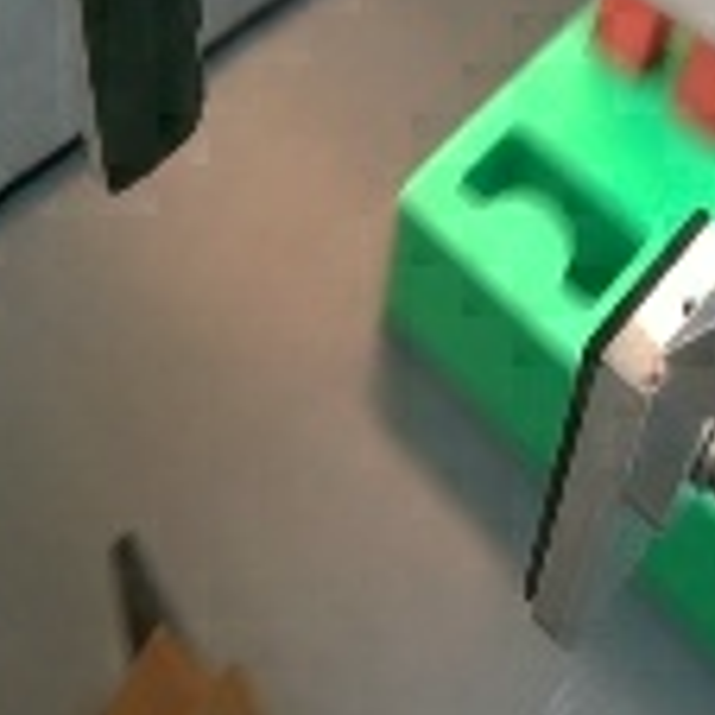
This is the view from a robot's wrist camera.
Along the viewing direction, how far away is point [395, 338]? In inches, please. 15.9 inches
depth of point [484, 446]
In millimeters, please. 383 millimeters
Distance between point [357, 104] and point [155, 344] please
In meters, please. 0.137 meters
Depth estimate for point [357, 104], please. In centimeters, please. 46.4 centimeters
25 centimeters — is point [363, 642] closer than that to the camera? no
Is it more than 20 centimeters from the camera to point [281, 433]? yes
